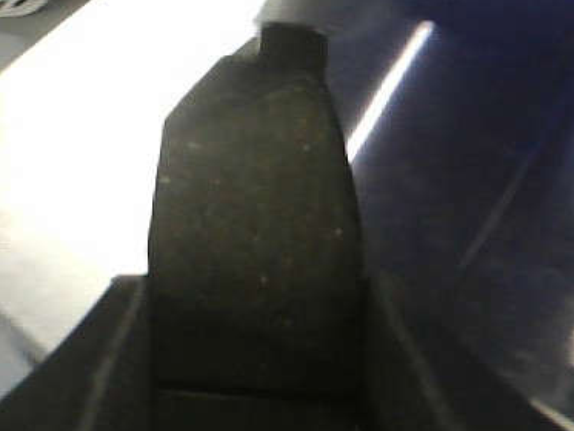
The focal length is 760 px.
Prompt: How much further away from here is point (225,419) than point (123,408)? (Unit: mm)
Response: 22

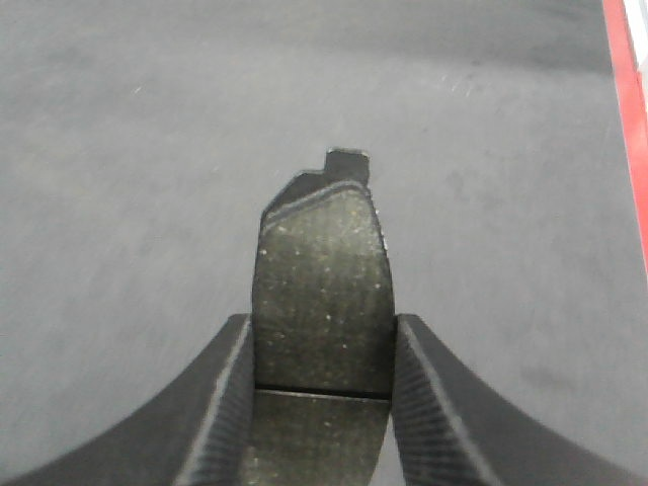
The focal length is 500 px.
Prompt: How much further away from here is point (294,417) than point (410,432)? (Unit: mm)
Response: 29

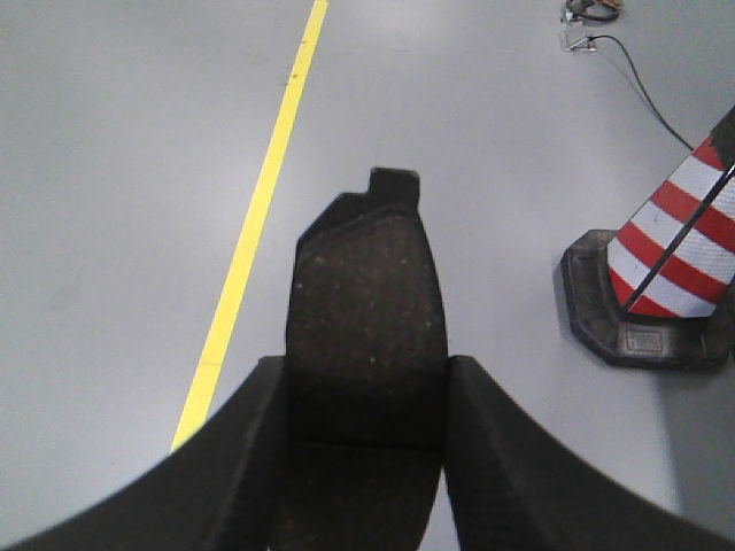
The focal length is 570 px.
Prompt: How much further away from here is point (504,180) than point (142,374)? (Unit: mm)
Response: 364

